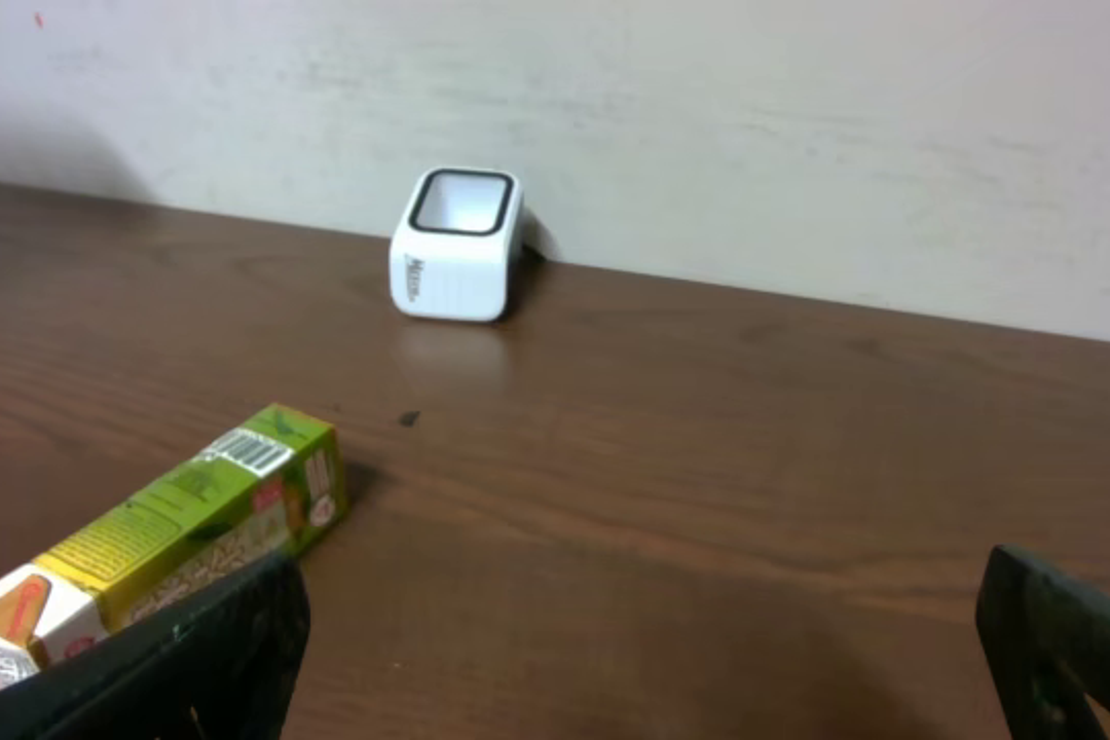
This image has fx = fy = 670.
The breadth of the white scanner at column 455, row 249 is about 9.1 cm.
